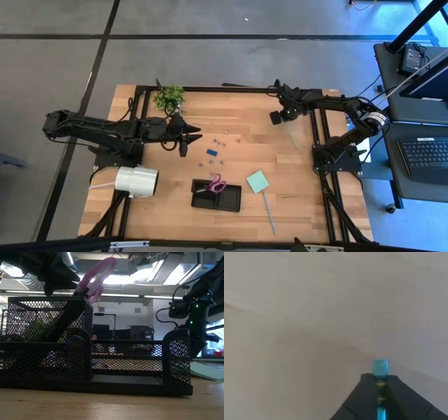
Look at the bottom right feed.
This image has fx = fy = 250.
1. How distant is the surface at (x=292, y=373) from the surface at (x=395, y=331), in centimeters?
5.3 centimetres
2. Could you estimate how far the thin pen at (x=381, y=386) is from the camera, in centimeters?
9.1 centimetres
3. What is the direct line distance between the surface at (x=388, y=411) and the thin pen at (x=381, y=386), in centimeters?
1.0 centimetres
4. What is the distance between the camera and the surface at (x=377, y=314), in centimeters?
11.1 centimetres
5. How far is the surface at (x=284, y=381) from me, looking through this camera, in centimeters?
12.1 centimetres
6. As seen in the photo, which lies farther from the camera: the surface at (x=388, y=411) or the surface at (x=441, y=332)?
The surface at (x=441, y=332)
